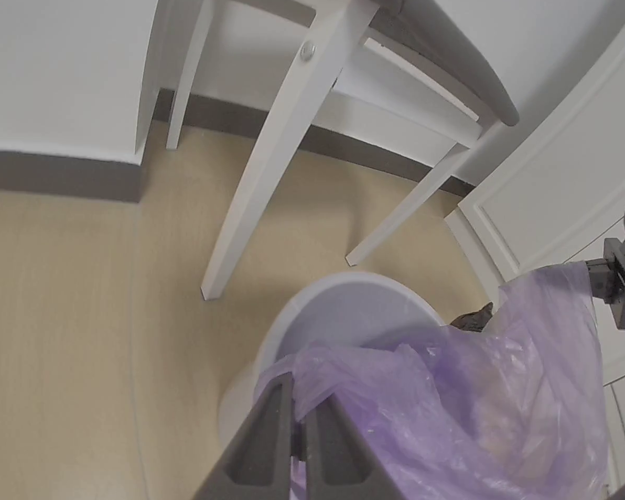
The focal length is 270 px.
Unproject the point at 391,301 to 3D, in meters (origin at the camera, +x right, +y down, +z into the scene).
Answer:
(0.082, 0.054, 0.276)

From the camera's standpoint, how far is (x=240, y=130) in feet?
2.245

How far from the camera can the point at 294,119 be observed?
0.193 meters

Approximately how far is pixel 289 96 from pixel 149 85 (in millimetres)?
354

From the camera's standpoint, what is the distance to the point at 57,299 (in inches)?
11.12

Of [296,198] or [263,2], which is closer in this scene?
[263,2]

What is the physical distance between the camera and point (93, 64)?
0.228 metres

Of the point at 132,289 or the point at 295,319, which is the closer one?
the point at 295,319

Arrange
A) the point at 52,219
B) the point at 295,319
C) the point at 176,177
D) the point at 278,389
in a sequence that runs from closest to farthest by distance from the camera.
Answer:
the point at 278,389, the point at 295,319, the point at 52,219, the point at 176,177

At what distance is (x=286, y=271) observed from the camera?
1.720 ft

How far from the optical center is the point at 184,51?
0.462 meters

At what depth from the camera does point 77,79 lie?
231 millimetres

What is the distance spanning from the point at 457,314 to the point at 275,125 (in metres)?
0.757

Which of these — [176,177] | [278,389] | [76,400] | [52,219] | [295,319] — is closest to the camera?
[278,389]

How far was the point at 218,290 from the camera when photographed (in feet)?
1.288

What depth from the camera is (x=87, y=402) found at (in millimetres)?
244

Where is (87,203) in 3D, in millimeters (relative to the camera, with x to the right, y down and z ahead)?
(-391, -78, 375)

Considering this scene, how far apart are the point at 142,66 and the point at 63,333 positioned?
0.369m

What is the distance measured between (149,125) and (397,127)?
75.7cm

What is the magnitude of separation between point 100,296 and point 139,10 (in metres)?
0.380

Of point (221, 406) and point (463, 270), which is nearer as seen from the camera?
point (221, 406)

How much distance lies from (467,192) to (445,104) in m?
1.295

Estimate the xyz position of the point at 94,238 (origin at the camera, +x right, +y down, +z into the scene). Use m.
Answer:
(-0.350, -0.015, 0.355)
